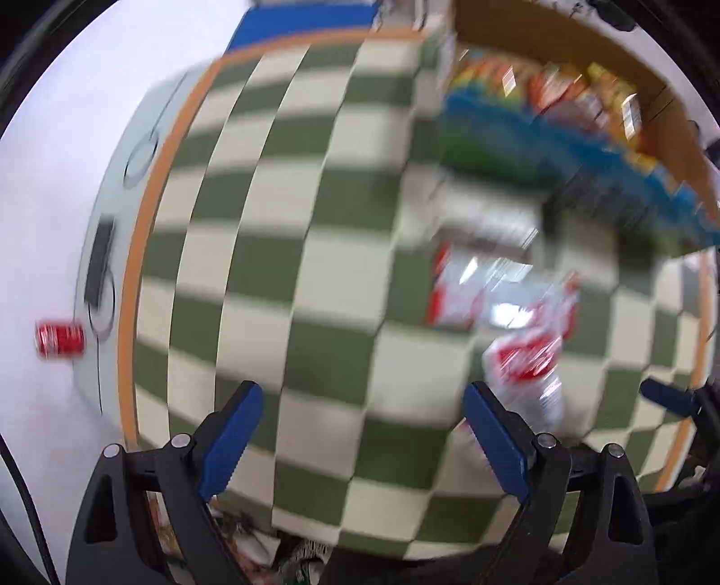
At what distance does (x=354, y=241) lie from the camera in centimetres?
23.1

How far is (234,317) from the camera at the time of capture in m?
0.244

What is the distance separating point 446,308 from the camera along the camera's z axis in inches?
8.50

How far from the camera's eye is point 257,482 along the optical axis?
9.19 inches

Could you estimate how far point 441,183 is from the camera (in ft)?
0.713

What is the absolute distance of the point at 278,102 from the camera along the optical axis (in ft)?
0.824

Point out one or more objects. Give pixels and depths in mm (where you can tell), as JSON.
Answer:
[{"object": "red can", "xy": [60, 339]}, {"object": "cardboard box", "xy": [675, 149]}, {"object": "green-and-cream checkered table", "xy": [279, 234], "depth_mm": 241}]

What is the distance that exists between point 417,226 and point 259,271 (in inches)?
5.80

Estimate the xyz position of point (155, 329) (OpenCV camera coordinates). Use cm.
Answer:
(-25.2, 3.8, 26.2)

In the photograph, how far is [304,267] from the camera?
0.237 metres

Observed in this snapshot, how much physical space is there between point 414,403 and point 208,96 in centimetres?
46.6

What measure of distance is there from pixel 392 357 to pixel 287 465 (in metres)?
0.153

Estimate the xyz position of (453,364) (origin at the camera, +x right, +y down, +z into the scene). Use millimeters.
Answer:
(72, 53, 213)

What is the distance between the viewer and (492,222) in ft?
0.684

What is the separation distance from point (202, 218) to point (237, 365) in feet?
0.528
